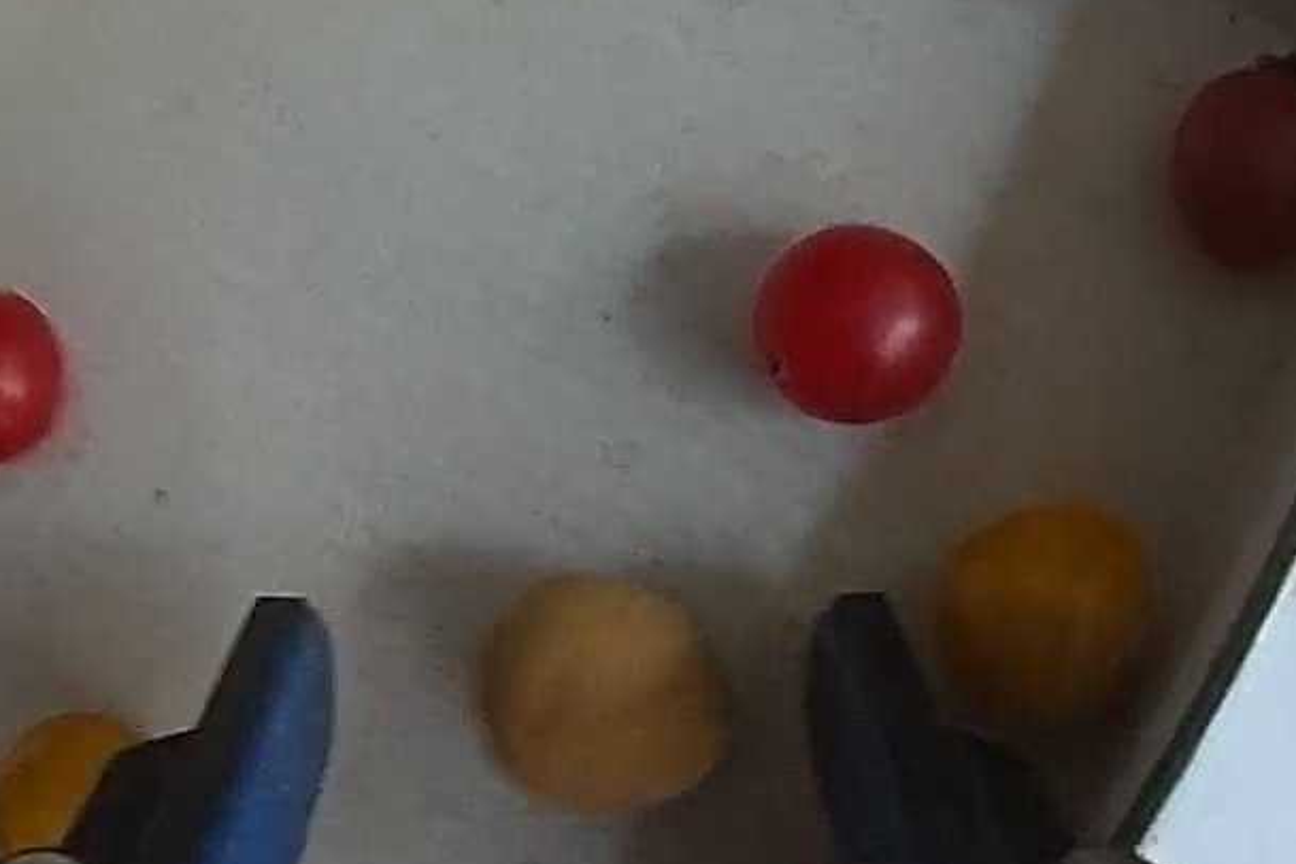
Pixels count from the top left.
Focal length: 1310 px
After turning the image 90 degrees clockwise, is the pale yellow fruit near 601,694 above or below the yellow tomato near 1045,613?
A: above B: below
A
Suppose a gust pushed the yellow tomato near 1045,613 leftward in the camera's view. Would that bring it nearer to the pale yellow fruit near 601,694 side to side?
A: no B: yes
B
